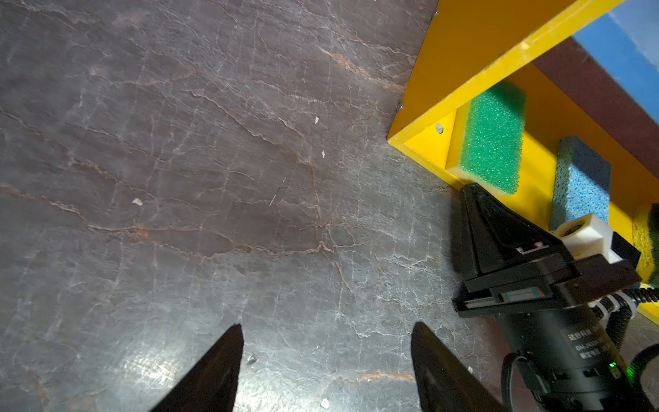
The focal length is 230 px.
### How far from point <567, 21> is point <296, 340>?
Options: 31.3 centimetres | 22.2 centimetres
22.2 centimetres

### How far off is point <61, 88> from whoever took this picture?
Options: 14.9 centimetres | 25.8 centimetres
14.9 centimetres

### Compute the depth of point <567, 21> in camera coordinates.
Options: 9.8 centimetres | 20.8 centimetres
9.8 centimetres

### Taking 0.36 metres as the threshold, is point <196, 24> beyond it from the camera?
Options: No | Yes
No

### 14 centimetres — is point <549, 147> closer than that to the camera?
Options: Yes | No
No

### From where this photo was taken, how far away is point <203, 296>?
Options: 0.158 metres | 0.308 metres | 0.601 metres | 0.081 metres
0.158 metres

